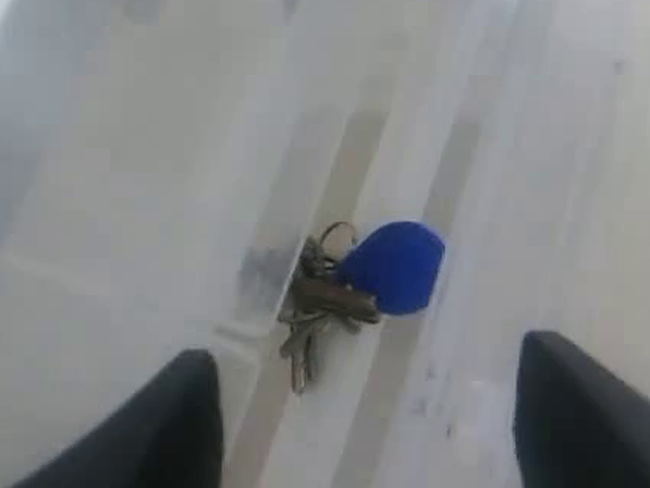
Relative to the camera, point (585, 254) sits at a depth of 12 inches.
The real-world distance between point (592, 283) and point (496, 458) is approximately 3 inches.
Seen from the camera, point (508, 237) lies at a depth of 13 inches.
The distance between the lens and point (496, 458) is 11 inches.
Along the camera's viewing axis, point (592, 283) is 12 inches out.
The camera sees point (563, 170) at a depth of 13 inches.
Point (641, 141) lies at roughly 12 inches from the camera.
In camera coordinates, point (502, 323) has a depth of 12 inches.
